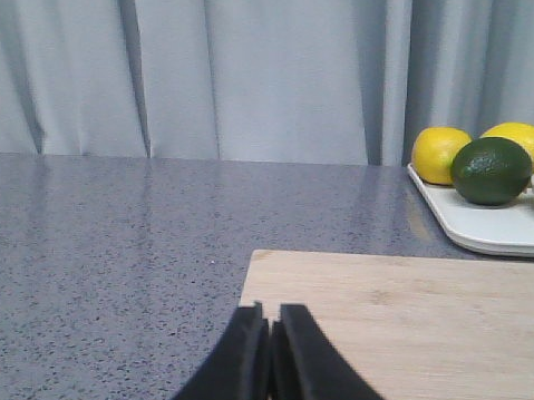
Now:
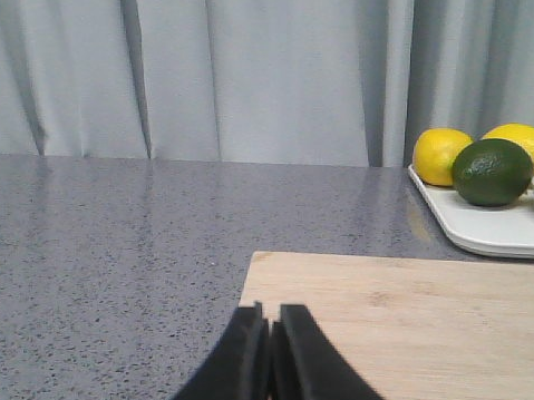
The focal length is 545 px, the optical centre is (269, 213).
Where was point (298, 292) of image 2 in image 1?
[298, 290]
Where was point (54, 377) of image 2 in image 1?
[55, 375]
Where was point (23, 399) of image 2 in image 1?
[24, 397]
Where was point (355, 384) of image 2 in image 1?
on the gripper
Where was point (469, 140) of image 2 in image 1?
[469, 139]
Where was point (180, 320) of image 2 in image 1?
[180, 318]
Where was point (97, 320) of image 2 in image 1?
[97, 318]
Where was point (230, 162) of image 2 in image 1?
[229, 160]
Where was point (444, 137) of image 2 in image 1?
[443, 136]
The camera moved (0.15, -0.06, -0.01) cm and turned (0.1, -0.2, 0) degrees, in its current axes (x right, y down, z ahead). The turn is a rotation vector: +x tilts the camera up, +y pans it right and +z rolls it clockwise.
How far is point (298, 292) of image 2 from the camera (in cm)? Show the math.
Same point in image 1: (298, 290)
Lens distortion: small
With the camera's turn undone = (298, 290) rotated by (-0.1, 0.2, 0) degrees = (300, 291)
Disparity in x = 300 - 298 = 2 px, too small to triangulate
Depth: about 32.6 cm
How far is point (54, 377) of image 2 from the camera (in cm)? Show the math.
Same point in image 1: (55, 375)
Lens distortion: small
With the camera's turn undone = (55, 375) rotated by (-0.1, 0.2, 0) degrees = (57, 376)
Disparity in x = 57 - 54 = 3 px, too small to triangulate
Depth: about 26.8 cm
